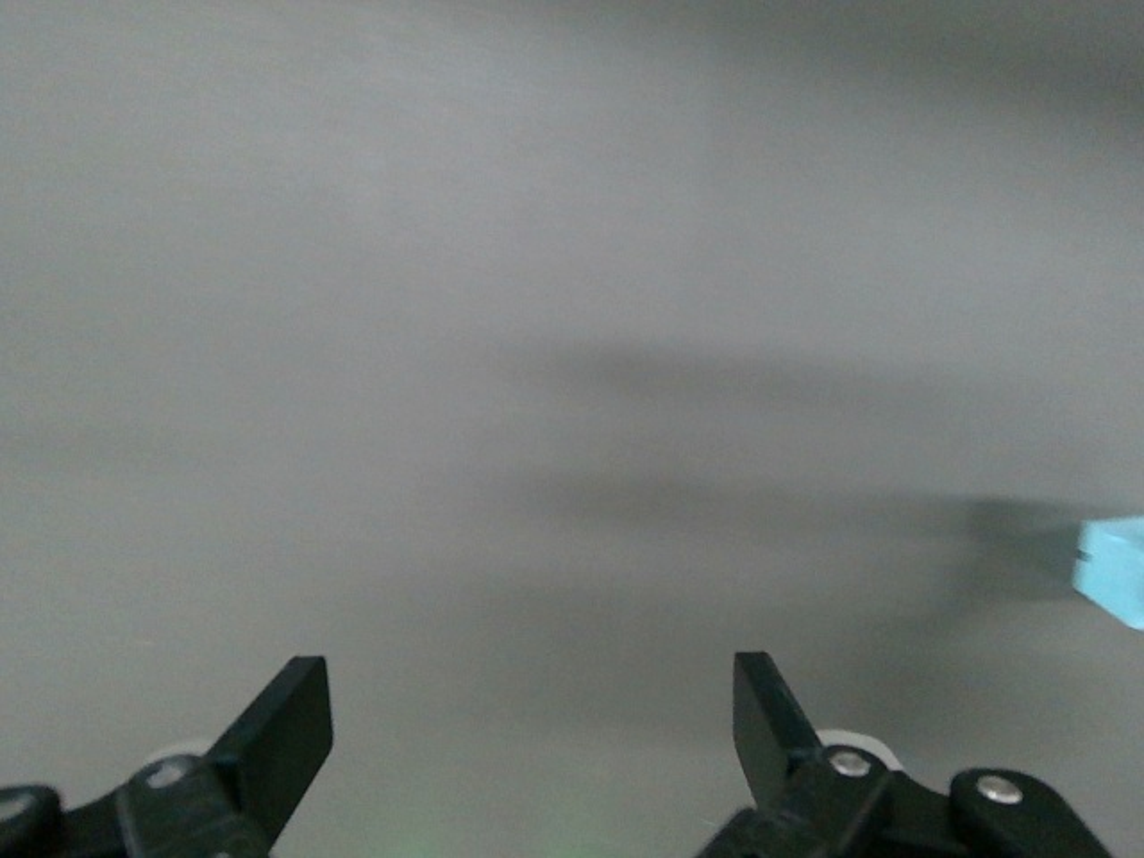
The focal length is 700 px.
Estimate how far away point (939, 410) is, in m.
0.51
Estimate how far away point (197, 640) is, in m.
0.55
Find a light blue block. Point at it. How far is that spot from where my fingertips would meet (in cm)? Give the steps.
Where the fingertips would meet: pixel (534, 698), depth ≈ 16.4 cm
Light blue block: pixel (1110, 563), depth ≈ 53.1 cm
Ahead = object depth − fingertip depth = 53.1 − 16.4 = 36.7 cm
Right of the fingertips ≈ 42.3 cm
Down from the fingertips ≈ 3.6 cm
Total distance = √(ahead² + right² + down²) = √(36.7² + 42.3² + 3.6²) = 56.1 cm
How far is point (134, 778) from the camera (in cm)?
10.5
